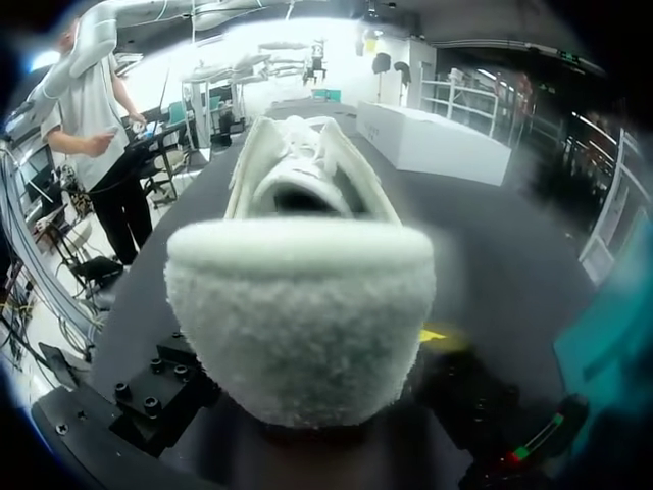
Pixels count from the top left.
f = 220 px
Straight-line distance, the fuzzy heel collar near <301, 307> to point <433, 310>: 5.4 inches.
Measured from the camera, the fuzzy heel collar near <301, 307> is 1.7 inches away.
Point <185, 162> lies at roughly 67.4 inches from the camera.
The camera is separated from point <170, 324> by 5.0 inches.
